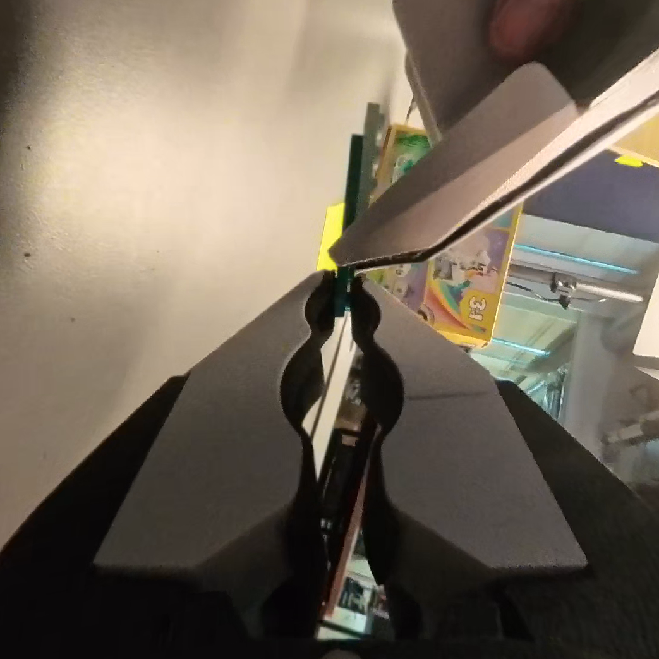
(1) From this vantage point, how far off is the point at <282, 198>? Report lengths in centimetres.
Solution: The point at <282, 198> lies at roughly 24.1 centimeters from the camera.
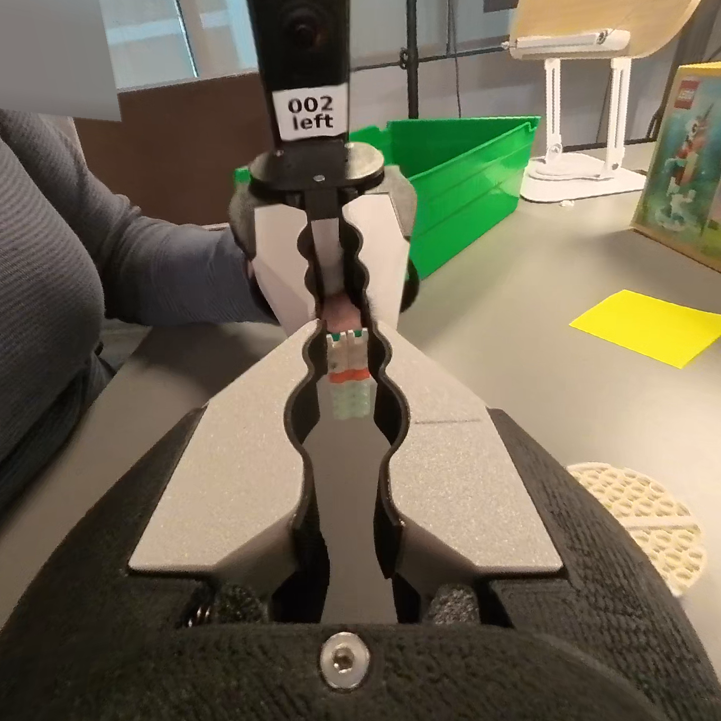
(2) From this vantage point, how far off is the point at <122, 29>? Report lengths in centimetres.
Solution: The point at <122, 29> lies at roughly 255.0 centimeters from the camera.
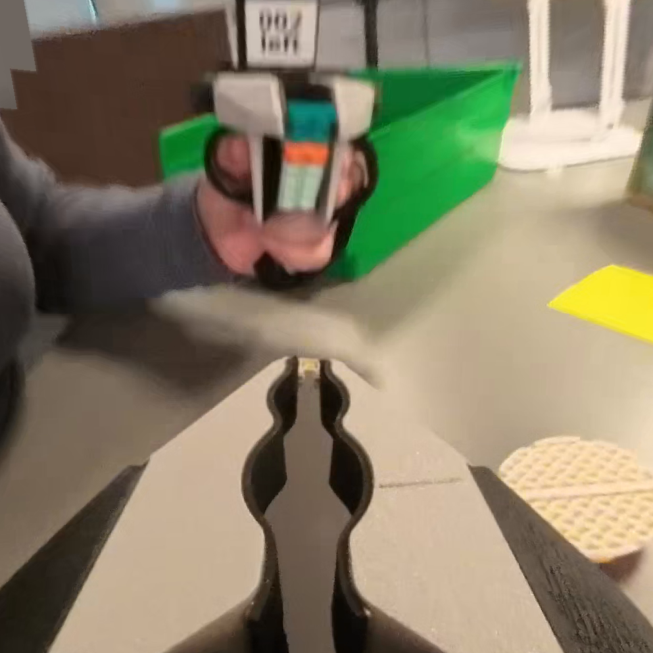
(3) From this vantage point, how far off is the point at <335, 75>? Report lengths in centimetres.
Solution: The point at <335, 75> lies at roughly 28.7 centimeters from the camera.
